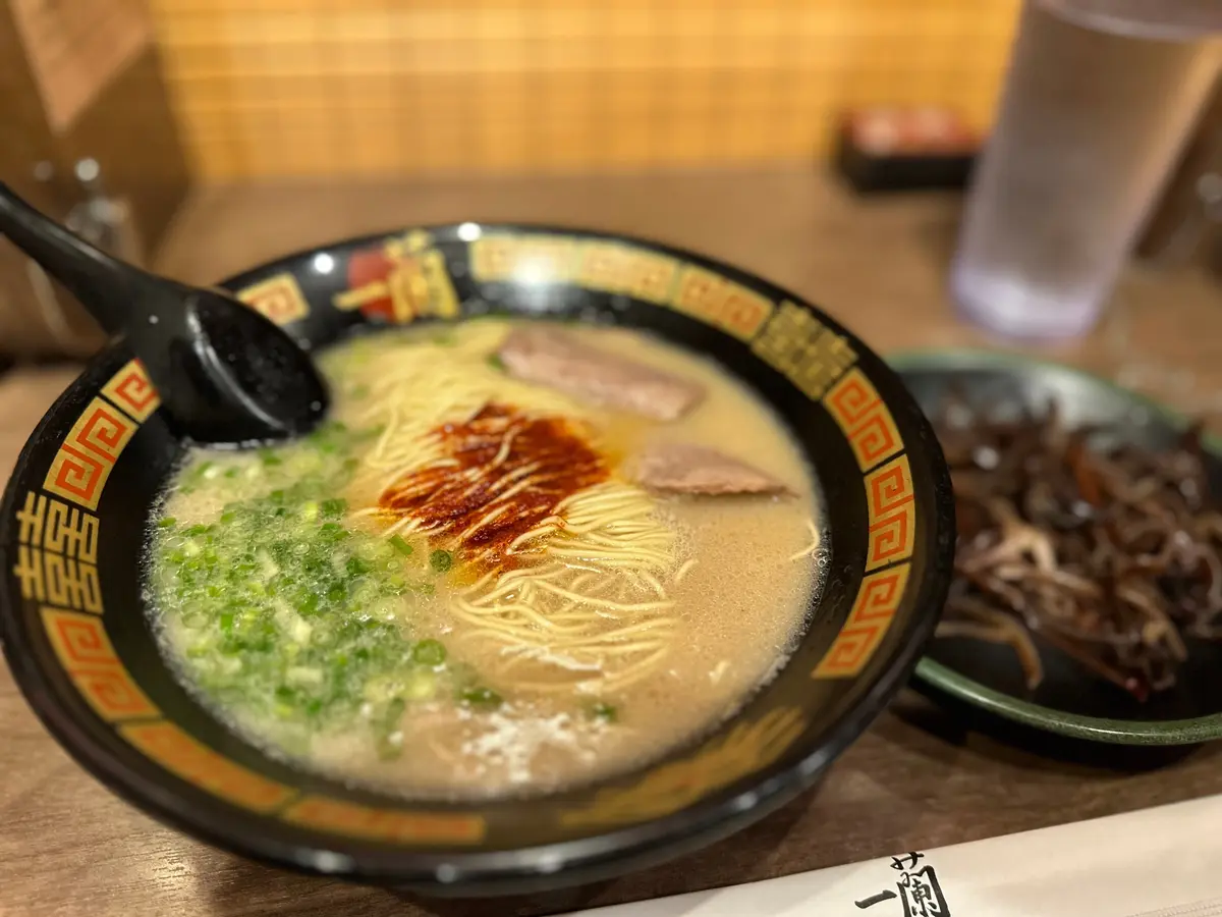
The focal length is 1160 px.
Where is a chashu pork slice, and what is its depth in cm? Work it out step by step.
Position in the image: (595, 374)
Endpoints: (502, 344), (692, 403)
Size in pixels = sqrt((692 - 502)^2 + (403 - 344)^2) = 199 px
True size: about 5.0 cm
Distance = focal length * true size / size in pixels = 1160 * 5.0 / 199 = 29.1 cm
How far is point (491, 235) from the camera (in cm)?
30.4
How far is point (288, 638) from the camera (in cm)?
22.6
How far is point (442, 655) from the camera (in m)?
0.226
